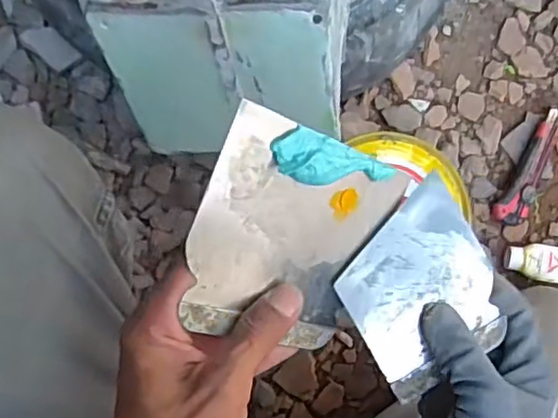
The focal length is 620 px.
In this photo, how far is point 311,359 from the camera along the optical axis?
68.6cm

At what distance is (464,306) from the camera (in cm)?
36.3

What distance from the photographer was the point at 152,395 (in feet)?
1.026

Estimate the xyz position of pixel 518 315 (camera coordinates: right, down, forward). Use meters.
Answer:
(0.144, 0.064, 0.354)

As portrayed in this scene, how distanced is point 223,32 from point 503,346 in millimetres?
288

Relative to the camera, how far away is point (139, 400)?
0.312 m

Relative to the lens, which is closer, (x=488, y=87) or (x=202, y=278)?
(x=202, y=278)

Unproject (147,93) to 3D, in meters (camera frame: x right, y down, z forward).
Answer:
(-0.097, -0.087, 0.525)

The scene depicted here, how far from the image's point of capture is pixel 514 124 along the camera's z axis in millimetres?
721

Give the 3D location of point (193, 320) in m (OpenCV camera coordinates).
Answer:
(-0.043, 0.059, 0.336)

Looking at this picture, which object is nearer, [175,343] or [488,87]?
[175,343]

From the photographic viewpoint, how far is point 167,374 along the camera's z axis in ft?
1.049

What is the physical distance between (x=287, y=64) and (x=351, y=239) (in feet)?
0.596

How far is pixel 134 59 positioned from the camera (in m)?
0.497

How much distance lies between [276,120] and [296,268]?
0.085 m

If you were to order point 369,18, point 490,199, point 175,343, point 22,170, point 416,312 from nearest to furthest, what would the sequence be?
point 175,343 < point 416,312 < point 22,170 < point 369,18 < point 490,199

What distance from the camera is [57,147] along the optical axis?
476mm

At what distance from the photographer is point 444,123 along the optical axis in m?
0.720

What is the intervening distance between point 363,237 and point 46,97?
472 millimetres

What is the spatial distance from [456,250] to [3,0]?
0.576m

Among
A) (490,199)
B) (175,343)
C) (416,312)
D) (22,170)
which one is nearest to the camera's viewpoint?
(175,343)

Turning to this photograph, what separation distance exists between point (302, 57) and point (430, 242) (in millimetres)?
192
